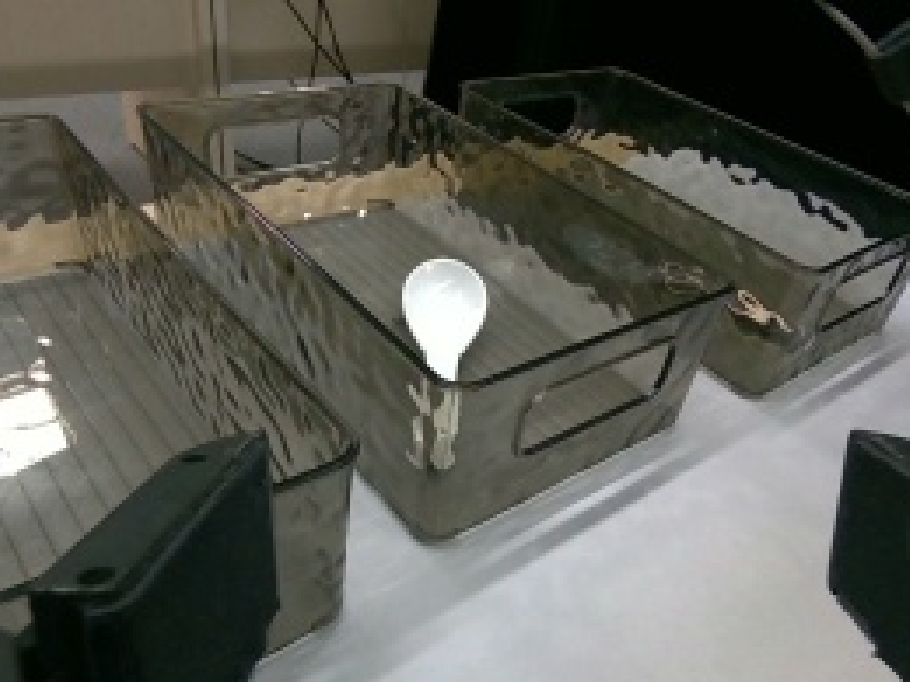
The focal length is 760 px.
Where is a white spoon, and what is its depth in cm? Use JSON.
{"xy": [442, 285], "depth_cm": 38.4}
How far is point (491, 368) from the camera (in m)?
0.372
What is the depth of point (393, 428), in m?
0.269
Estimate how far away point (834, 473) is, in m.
0.353
